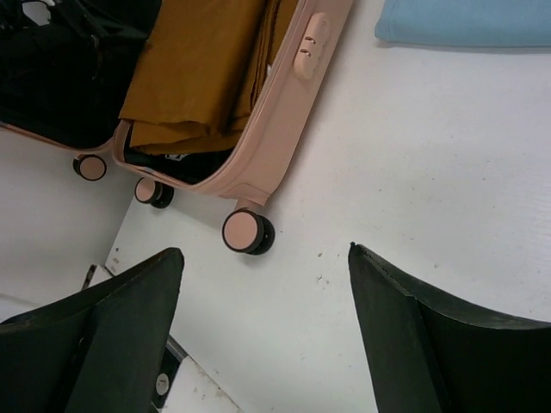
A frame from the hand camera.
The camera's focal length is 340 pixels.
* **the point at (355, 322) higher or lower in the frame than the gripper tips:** Lower
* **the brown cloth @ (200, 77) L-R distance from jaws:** 4 inches left
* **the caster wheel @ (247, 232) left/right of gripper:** Left
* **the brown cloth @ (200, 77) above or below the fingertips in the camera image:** Above
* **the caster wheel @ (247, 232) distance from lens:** 16 inches
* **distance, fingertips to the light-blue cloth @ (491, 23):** 13 inches
